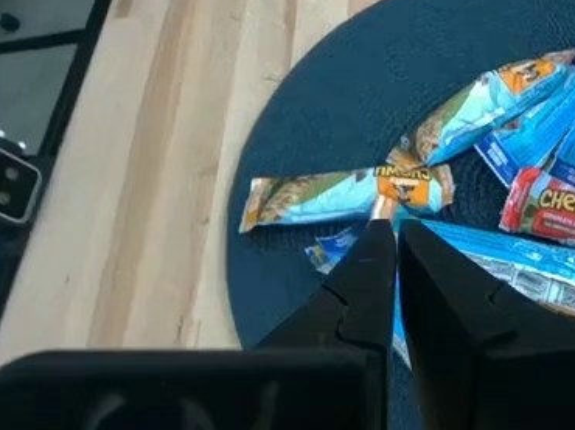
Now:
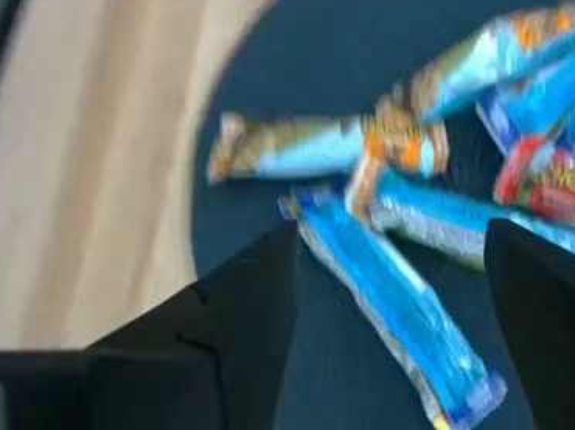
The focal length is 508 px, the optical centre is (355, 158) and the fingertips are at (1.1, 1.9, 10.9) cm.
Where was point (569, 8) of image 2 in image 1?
[549, 55]
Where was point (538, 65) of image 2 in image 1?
[527, 106]
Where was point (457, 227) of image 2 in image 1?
[468, 252]
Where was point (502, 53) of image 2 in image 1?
[494, 98]
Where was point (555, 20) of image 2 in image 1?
[538, 65]
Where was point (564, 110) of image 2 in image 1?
[556, 143]
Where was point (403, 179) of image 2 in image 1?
[415, 215]
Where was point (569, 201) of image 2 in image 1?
[568, 221]
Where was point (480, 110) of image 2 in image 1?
[480, 150]
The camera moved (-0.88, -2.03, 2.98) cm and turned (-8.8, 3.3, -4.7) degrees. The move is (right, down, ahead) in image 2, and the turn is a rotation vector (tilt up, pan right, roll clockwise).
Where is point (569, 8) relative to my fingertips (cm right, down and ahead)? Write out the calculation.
In image 1: (549, 55)
Lens distortion: small
With the camera's turn undone = (549, 55) rotated by (8.8, -3.3, 4.7) degrees = (535, -11)
Parallax in x = 535 - 569 = -34 px
Pixels from centre = 535 - 355 = 180 px
Depth = (focal length × move right - pixels from centre × move ahead) / parallax = (508 × (-0.88) - 180 × 2.98) / (-34) = (-447.04 - 536.4) / (-34) = -983.44 / (-34) = 28.9 cm
Right of the camera = (x - centre x) × depth / focal length = (569 - 355) × 28.9 / 508 = 12.2 cm
Down from the camera = (y - centre y) × depth / focal length = (8 - 158) × 28.9 / 508 = -8.5 cm
From the fingertips = (right, down, depth) - fingertips = (12.2, -8.5, 28.9) - (1.1, 1.9, 10.9) = (11.1, -10.4, 18.0) cm
Would closing now pinch that exact spot? no
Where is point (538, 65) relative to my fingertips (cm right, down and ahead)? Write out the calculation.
In image 1: (527, 106)
Lens distortion: small
With the camera's turn undone = (527, 106) rotated by (8.8, -3.3, 4.7) degrees = (506, 40)
Parallax in x = 506 - 538 = -32 px
Pixels from centre = 506 - 355 = 151 px
Depth = (focal length × move right - pixels from centre × move ahead) / parallax = (508 × (-0.88) - 151 × 2.98) / (-32) = (-447.04 - 449.98) / (-32) = -897.02 / (-32) = 28.0 cm
Right of the camera = (x - centre x) × depth / focal length = (538 - 355) × 28.0 / 508 = 10.1 cm
Down from the camera = (y - centre y) × depth / focal length = (65 - 158) × 28.0 / 508 = -5.1 cm
From the fingertips = (right, down, depth) - fingertips = (10.1, -5.1, 28.0) - (1.1, 1.9, 10.9) = (9.0, -7.0, 17.1) cm
Would closing now pinch that exact spot? no
